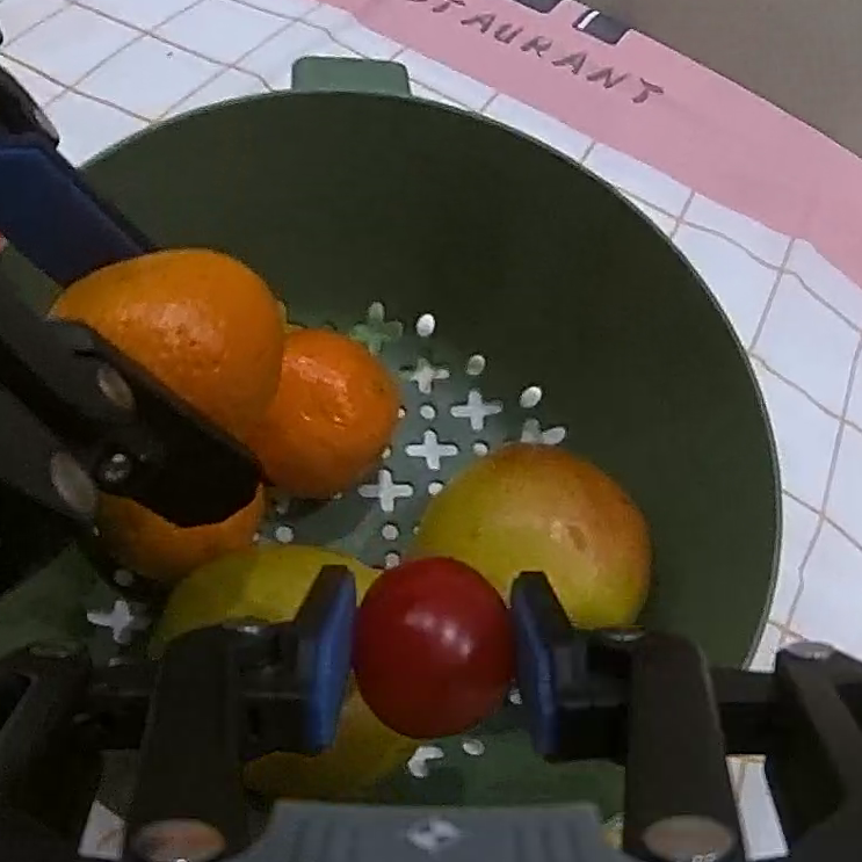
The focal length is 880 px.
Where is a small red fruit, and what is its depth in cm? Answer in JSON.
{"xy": [433, 644], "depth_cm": 13.2}
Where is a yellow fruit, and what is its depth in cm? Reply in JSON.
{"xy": [265, 592], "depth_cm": 18.6}
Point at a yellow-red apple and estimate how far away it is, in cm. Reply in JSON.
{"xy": [543, 522], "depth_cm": 20.4}
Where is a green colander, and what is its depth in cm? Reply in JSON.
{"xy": [566, 255], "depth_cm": 24.5}
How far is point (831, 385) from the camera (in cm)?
32.3
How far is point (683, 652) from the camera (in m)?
0.10
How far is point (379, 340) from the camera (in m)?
0.28
